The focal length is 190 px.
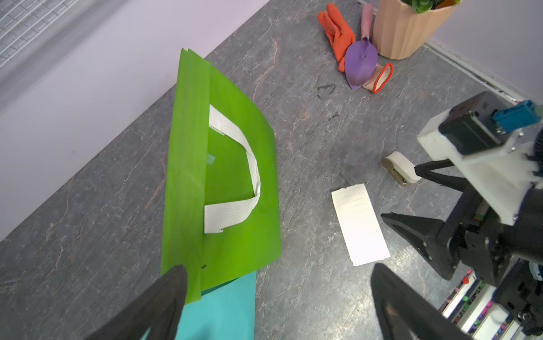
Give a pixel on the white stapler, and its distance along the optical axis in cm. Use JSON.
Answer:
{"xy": [401, 167], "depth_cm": 35.1}

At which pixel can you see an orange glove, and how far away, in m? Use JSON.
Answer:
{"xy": [338, 35], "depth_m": 0.433}

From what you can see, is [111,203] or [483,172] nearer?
[483,172]

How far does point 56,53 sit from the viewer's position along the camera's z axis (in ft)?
1.091

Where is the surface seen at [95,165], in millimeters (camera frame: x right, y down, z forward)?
(-433, -5, 462)

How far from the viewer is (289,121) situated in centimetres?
43.5

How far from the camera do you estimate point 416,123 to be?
0.402 meters

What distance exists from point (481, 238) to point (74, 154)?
2.327ft

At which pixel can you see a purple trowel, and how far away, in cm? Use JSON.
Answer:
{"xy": [361, 63], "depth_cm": 42.8}

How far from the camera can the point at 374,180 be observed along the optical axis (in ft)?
1.262

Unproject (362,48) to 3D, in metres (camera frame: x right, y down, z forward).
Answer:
(0.200, -0.250, 0.429)

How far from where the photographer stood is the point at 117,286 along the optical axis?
0.389 meters

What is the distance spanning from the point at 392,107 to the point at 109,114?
64.5 cm

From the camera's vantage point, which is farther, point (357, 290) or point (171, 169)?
point (357, 290)

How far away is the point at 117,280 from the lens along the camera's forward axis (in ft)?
1.286

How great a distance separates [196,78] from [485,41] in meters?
0.571

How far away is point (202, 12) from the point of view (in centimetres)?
43.8

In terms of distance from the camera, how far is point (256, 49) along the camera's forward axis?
1.614 feet

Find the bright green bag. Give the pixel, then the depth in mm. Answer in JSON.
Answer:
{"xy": [235, 182], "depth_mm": 232}

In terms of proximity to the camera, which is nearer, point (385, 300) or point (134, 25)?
point (385, 300)

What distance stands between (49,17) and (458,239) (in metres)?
0.601
